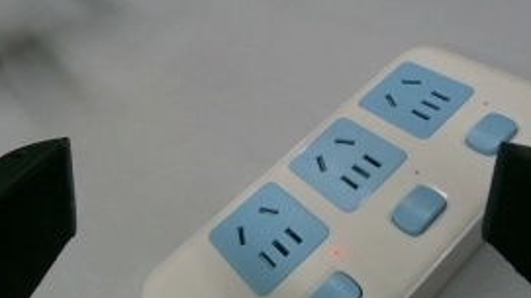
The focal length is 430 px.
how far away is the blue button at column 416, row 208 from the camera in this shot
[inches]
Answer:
5.7 in
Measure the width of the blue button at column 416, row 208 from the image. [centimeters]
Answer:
1.2 cm
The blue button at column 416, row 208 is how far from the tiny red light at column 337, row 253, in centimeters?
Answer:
3.1 cm
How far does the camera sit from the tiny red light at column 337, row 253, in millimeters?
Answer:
143 mm
